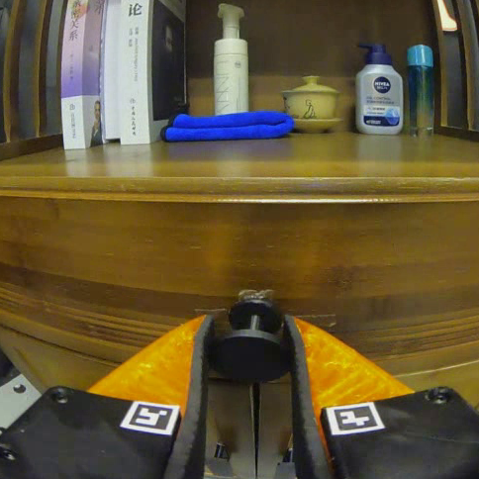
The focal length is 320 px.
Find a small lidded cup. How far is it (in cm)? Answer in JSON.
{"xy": [313, 104], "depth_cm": 38.7}
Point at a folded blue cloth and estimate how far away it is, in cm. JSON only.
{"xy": [229, 126], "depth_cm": 33.4}
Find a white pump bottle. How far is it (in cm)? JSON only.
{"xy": [231, 66], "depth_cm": 37.0}
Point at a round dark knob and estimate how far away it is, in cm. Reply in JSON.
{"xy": [251, 344], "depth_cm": 11.5}
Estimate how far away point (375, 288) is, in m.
0.147
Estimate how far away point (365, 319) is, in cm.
15.2
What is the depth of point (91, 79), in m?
0.304
